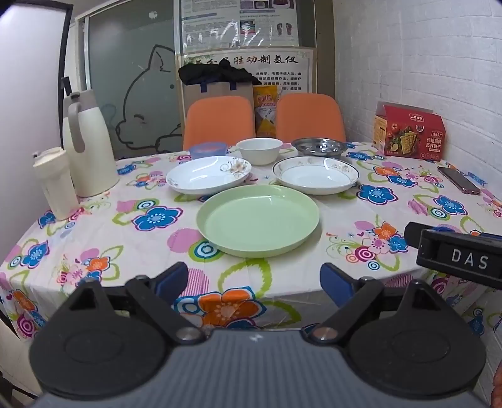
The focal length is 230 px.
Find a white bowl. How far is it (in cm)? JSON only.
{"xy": [259, 150], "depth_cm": 52.3}
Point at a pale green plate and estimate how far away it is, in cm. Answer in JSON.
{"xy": [258, 219], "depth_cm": 35.6}
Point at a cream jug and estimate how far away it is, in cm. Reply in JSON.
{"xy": [86, 141], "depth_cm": 40.7}
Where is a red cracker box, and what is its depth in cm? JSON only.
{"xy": [409, 133], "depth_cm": 57.6}
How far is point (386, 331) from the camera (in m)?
0.054
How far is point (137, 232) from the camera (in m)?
0.335
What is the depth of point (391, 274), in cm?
24.1
